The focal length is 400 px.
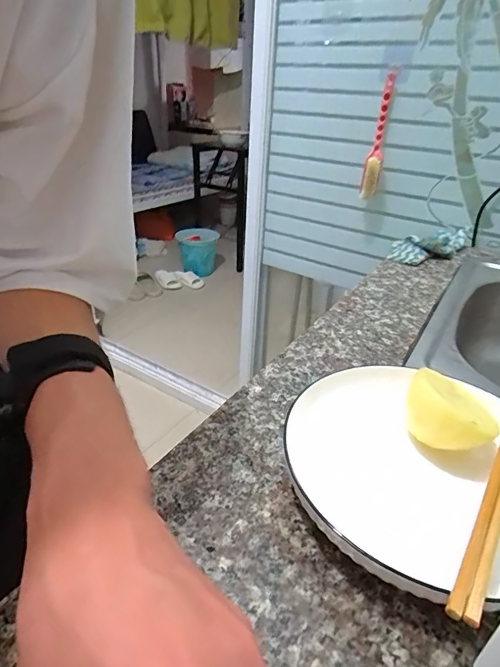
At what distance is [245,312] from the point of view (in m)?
1.157

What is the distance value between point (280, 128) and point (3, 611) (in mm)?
924

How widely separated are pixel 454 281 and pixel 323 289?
3.640 ft

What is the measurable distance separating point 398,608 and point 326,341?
262 mm

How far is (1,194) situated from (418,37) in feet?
2.355

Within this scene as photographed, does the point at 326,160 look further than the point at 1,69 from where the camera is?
Yes

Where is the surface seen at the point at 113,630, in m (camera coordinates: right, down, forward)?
(-0.042, 0.092, 0.125)

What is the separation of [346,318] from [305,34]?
2.598 ft

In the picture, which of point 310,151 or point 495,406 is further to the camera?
point 310,151

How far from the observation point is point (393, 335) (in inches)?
17.82

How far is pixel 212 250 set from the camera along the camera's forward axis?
247.7 centimetres

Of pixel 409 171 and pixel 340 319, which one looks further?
pixel 409 171

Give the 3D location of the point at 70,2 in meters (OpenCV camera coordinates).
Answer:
(-0.092, -0.171, 0.208)

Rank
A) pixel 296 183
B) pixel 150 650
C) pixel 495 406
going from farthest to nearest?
pixel 296 183 > pixel 495 406 > pixel 150 650

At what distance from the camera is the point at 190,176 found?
96.71 inches

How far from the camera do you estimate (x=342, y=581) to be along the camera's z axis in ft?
0.728

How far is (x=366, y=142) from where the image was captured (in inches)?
30.70

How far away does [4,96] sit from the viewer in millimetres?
210

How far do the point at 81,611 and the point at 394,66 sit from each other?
860mm

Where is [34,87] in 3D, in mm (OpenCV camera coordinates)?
(-114, -130, 212)

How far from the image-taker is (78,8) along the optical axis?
21.3 cm

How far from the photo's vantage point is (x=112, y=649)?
12.1cm

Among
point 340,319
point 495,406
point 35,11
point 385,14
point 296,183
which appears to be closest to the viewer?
point 35,11
